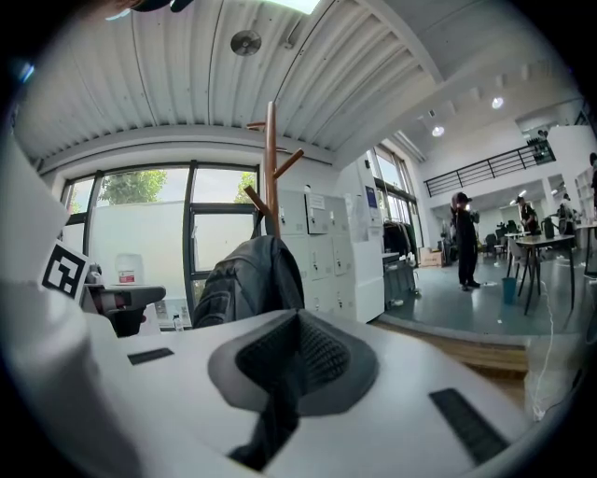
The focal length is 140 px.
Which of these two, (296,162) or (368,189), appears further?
(368,189)

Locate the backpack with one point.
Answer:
[246,280]

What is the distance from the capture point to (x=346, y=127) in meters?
1.639

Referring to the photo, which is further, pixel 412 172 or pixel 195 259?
pixel 412 172

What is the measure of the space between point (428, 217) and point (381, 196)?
315.9 cm

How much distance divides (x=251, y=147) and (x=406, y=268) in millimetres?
3112

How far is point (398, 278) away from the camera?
6.474 ft

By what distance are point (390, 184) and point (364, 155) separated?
5.523 ft

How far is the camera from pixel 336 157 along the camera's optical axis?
7.129ft

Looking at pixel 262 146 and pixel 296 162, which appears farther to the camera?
pixel 296 162

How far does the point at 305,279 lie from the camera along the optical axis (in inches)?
50.73

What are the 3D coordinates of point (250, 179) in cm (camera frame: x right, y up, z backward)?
(-72.9, 86.7, -189.7)

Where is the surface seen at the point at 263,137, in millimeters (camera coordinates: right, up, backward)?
(-493, 1354, -1607)

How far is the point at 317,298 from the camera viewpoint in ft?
4.376

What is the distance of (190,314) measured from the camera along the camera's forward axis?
1294mm

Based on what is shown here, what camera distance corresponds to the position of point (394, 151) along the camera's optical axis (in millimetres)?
4553

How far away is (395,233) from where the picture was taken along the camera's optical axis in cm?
268.8

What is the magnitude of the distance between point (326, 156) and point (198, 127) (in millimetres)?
1901
